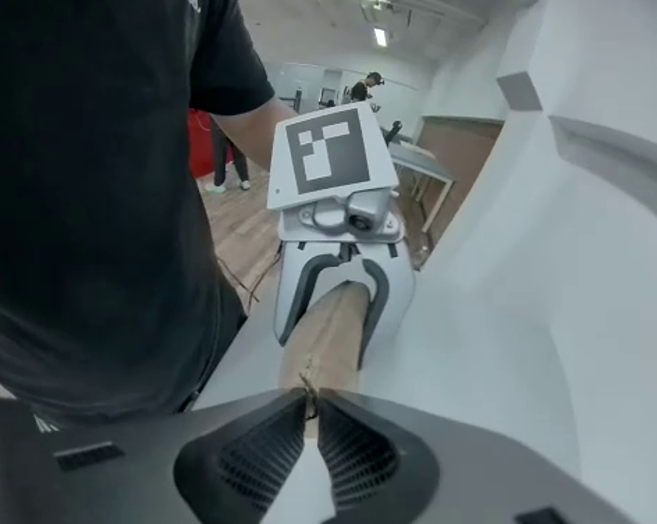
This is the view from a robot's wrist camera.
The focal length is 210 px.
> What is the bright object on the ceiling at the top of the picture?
It is a ceiling light that is switched on.
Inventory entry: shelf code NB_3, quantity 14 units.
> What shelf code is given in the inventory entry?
The shelf code is NB_3.
> Find which of point column 242, row 246 and point column 355, row 317 lies farther from the camera.
Point column 242, row 246
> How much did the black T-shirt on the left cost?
The photo can't show what the T-shirt cost.
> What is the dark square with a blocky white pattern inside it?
It is a printed fiducial marker, the kind a camera can track.
> Report the depth difference of point column 219, row 192 with respect to the spot located at column 334, row 327.
2.28 meters
